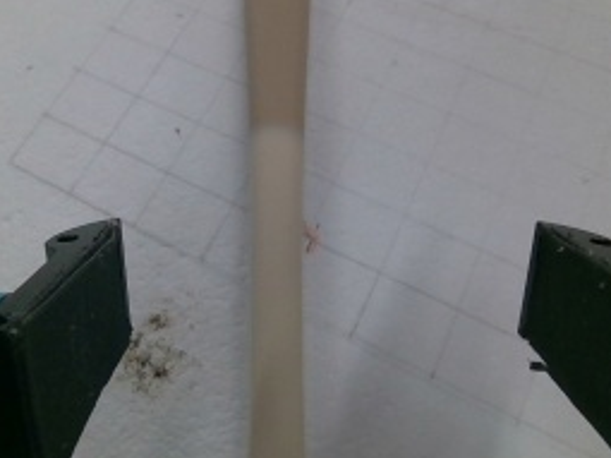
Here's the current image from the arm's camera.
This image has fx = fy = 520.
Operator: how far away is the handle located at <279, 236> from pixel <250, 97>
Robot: 50 mm
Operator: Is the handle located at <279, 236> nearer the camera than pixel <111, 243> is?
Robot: no
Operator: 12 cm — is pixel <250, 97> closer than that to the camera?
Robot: no
